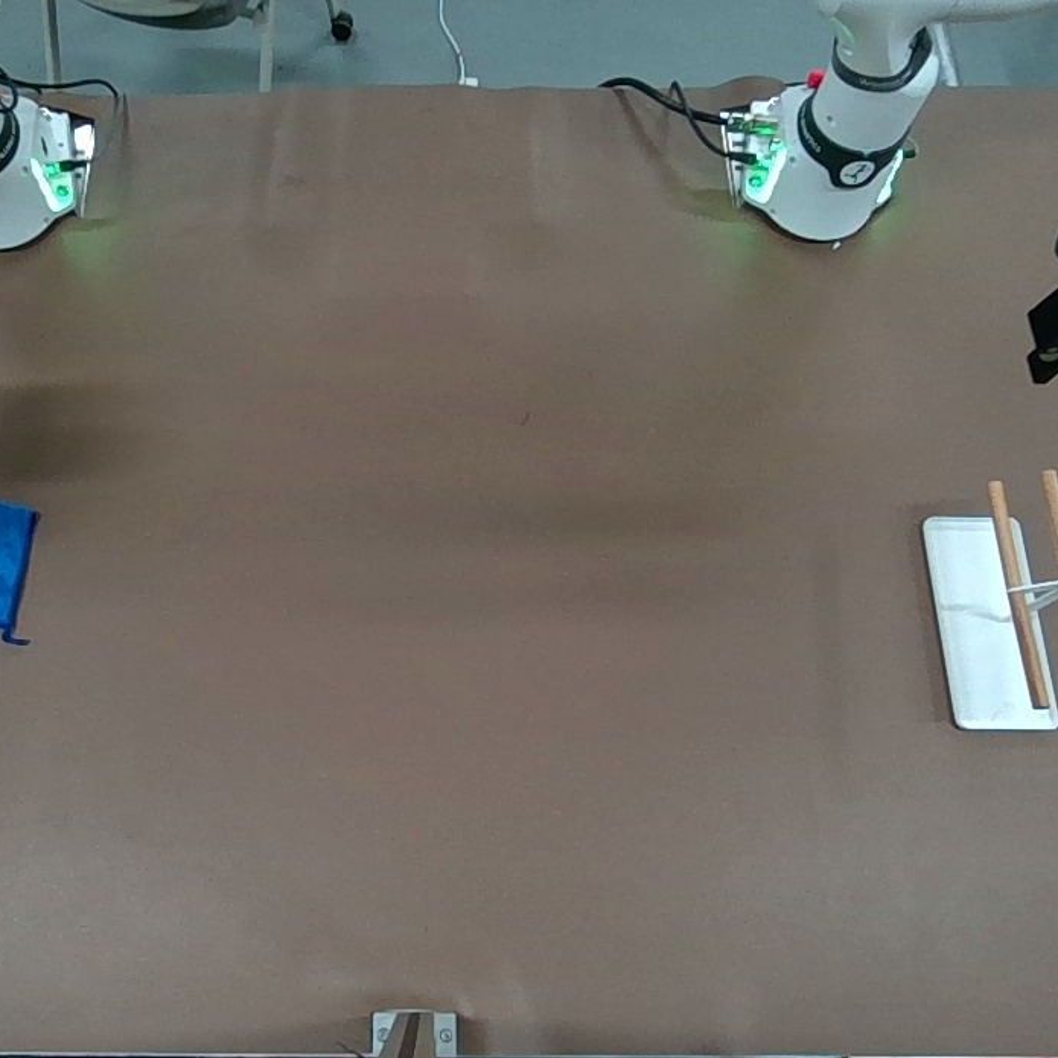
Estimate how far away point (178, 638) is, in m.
1.118
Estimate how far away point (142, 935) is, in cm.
100.8
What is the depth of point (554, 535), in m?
1.152
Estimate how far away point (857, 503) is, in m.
1.157
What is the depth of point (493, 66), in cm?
246.6
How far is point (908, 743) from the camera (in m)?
1.056
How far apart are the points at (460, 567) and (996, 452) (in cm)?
65.2
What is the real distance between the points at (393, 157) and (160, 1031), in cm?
108.7
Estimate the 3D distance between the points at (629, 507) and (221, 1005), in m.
0.692
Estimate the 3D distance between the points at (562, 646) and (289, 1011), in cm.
46.8
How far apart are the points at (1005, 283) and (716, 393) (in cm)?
41.5
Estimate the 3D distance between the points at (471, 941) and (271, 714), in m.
0.313
